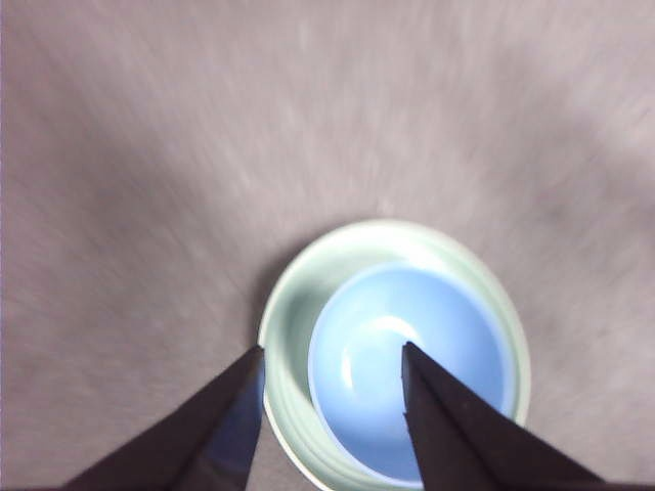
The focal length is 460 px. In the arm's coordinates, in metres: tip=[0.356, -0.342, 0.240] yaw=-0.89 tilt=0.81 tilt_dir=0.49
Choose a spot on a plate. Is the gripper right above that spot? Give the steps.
Plate: pixel (292, 318)
Going straight down, the gripper lands at: (277, 419)
Error right in the picture ≈ 0.006 m
Error up in the picture ≈ 0.067 m
Picture right, in the arm's axes = (cos(yaw), sin(yaw)) = (cos(-0.89), sin(-0.89)) = (0.629, -0.777)
Picture up, in the arm's axes = (-sin(yaw), cos(yaw)) = (0.777, 0.629)
Move = error right × picture right + error up × picture up = 0.006 × (0.629, -0.777) + 0.067 × (0.777, 0.629) = (0.056, 0.037) m
New position = tip + move = (0.356, -0.342) + (0.056, 0.037) = (0.412, -0.305) m
Distance to move = √(0.056² + 0.037²) = 0.067 m
Lined up (within 0.02 m)? 0.067 ≥ 0.02, so no
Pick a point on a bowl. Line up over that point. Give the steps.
Bowl: pixel (358, 373)
Going straight down, the gripper lands at: (277, 419)
Error right in the picture ≈ 0.058 m
Error up in the picture ≈ 0.032 m
Picture right, in the arm's axes = (cos(yaw), sin(yaw)) = (cos(-0.89), sin(-0.89)) = (0.629, -0.777)
Picture up, in the arm's axes = (-sin(yaw), cos(yaw)) = (0.777, 0.629)
Move = error right × picture right + error up × picture up = 0.058 × (0.629, -0.777) + 0.032 × (0.777, 0.629) = (0.061, -0.025) m
New position = tip + move = (0.356, -0.342) + (0.061, -0.025) = (0.417, -0.367) m
Distance to move = √(0.061² + (-0.025)²) = 0.066 m
Lined up before the move (within 0.02 m)? 0.066 ≥ 0.02, so no
